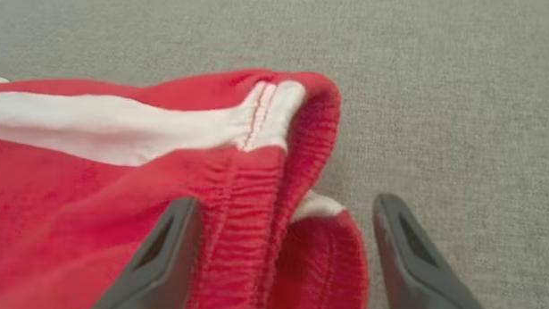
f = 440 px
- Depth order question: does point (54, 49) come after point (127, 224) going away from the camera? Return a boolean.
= true
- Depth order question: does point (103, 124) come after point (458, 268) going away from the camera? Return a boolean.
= true
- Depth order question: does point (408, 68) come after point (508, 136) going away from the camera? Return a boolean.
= true
